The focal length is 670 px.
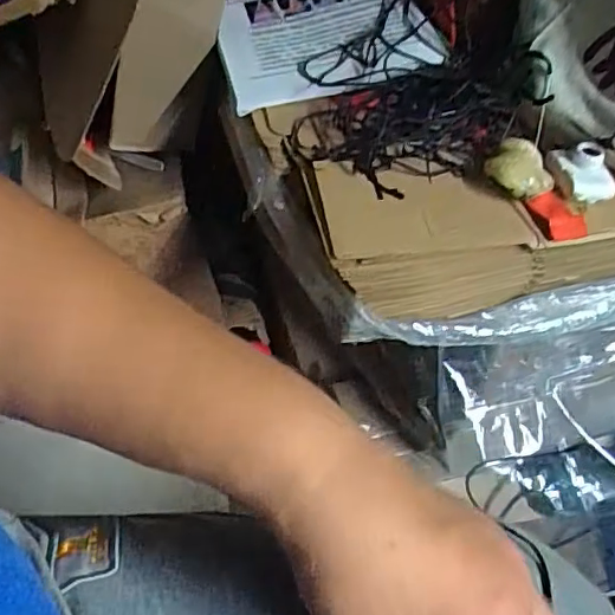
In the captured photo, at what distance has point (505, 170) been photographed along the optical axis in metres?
0.421

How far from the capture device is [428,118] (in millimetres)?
449

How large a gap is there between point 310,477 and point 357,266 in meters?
0.193

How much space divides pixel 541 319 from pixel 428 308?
0.070 metres

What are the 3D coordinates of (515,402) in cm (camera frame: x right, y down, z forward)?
(13.3, 6.1, 43.2)

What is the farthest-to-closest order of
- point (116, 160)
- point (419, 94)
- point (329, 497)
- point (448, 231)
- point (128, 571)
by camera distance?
point (116, 160) → point (419, 94) → point (448, 231) → point (128, 571) → point (329, 497)

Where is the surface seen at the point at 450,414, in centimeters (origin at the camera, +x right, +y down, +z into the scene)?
(9.0, 6.7, 42.2)

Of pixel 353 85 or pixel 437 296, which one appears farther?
pixel 353 85

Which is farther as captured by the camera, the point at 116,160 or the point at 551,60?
the point at 116,160

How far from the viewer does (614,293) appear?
0.428 m

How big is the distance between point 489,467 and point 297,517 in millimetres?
233

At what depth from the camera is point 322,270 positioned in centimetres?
42.8

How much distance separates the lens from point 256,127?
464 millimetres

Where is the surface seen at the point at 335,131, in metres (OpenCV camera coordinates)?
(0.019, -0.118, 0.449)

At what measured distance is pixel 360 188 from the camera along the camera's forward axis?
0.429 meters

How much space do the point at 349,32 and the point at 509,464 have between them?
0.322m

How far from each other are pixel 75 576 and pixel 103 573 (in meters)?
0.012

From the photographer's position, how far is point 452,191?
0.434 m

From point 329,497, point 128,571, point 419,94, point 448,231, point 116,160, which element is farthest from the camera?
point 116,160

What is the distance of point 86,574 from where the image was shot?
290 mm

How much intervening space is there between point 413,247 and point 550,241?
0.085 metres

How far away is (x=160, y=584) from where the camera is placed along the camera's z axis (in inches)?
11.42

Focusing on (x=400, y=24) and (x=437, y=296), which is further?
(x=400, y=24)
